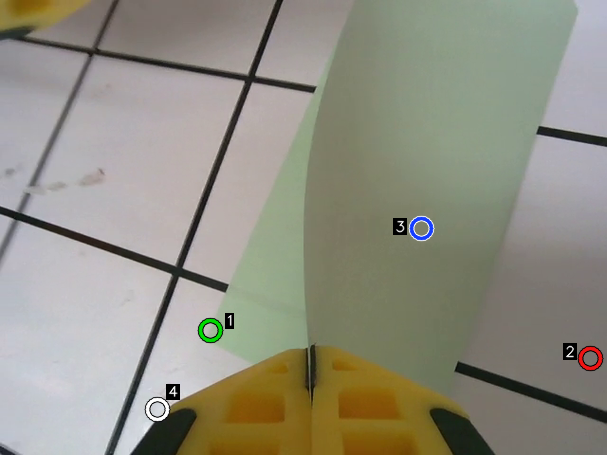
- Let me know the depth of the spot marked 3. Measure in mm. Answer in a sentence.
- The z-distance from the camera to the spot marked 3 is 151 mm.
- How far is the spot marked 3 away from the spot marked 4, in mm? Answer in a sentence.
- The distance from the spot marked 3 to the spot marked 4 is 134 mm.
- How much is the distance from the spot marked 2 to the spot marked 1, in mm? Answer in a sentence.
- The estimated distance from the spot marked 1 to the spot marked 2 is 145 mm.
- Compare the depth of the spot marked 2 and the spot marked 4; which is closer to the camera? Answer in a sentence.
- In the depth comparison of the spot marked 2 and the spot marked 4, the closer one is the spot marked 2.
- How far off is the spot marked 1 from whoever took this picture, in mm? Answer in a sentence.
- From the lens, the spot marked 1 is about 161 mm away.
